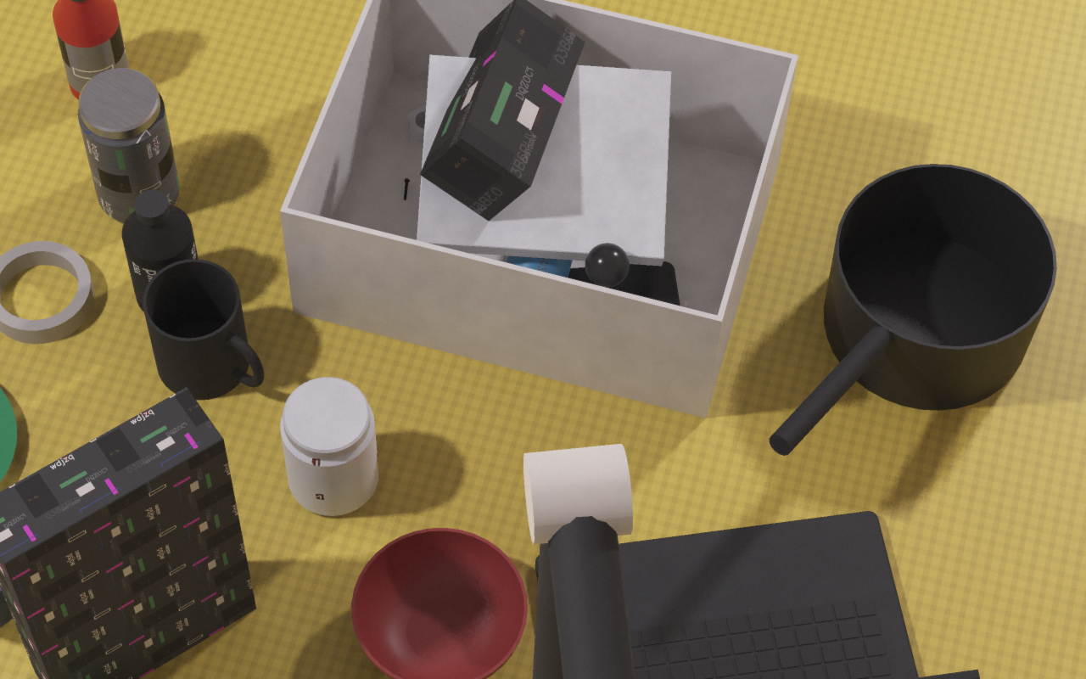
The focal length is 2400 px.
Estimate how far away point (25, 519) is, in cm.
179.4
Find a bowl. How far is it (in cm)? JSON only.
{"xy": [439, 606], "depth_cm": 209.8}
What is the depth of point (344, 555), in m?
2.126
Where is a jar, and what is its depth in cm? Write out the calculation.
Location: (126, 140)
Edge pixels: (110, 69), (140, 192)
Size in the image = √((140 - 110)² + (192 - 69)²) = 127 px
Physical size ≈ 11.9 cm
Depth = focal length · physical size / size in the image = 2400 · 11.9 / 127 = 224.9 cm
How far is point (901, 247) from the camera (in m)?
2.303
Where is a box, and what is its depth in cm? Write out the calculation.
Location: (504, 109)
Edge pixels: (458, 90), (551, 129)
Size in the image = √((551 - 458)² + (129 - 90)²) = 101 px
Physical size ≈ 9.4 cm
Depth = focal length · physical size / size in the image = 2400 · 9.4 / 101 = 223.4 cm
